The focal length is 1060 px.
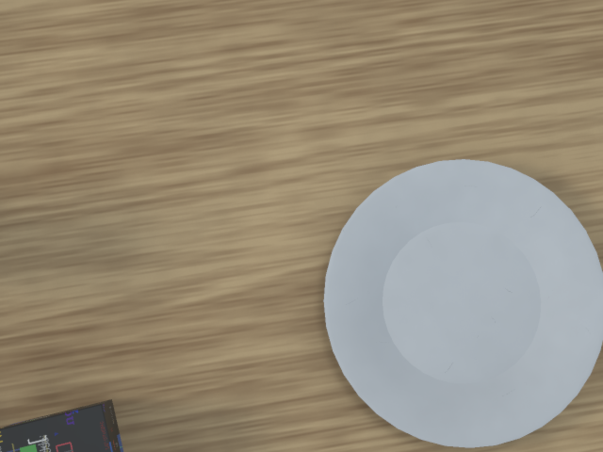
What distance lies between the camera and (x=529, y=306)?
770 millimetres

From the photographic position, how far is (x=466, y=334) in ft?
2.503

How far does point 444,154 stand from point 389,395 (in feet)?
0.595

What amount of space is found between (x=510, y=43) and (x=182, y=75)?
0.247m

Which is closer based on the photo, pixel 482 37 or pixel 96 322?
pixel 96 322

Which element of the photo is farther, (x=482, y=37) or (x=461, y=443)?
(x=482, y=37)

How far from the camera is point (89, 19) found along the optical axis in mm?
771

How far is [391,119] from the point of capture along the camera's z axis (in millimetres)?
782

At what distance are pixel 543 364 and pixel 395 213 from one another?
0.499 feet

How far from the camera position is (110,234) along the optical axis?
753 mm

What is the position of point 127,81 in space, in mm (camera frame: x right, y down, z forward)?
(-126, -105, 767)

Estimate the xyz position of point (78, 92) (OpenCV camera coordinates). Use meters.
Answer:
(-0.161, -0.096, 0.763)

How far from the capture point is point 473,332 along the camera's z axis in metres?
0.764

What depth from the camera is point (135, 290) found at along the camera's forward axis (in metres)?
0.749

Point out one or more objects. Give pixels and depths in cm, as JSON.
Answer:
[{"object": "plate", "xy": [464, 303], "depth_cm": 76.6}]

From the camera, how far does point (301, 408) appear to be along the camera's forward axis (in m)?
0.750

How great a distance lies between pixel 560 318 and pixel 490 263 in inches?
2.52
